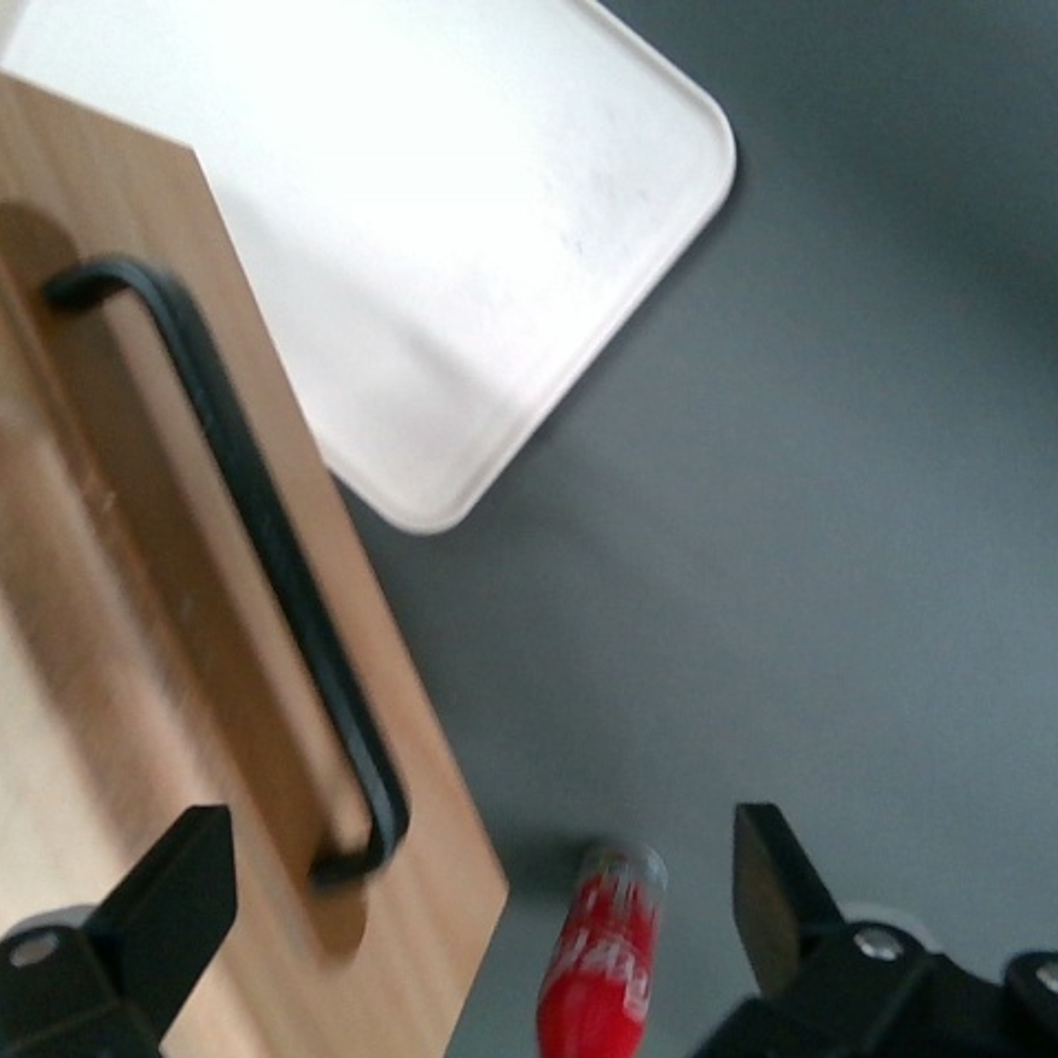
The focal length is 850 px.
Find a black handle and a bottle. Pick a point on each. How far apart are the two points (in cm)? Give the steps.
Black handle: pixel (80, 287), depth ≈ 19.7 cm
Bottle: pixel (594, 1001), depth ≈ 39.0 cm
Gap in the image plane ≈ 30.6 cm
Depth gap = 39.0 - 19.7 = 19.3 cm
Straight-line distance = sqrt(gap in the image plane^2 + depth gap^2) = sqrt(30.6^2 + 19.3^2) = 36.2 cm
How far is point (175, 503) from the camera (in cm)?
21.2
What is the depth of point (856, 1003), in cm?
8.6
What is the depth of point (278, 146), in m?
0.453
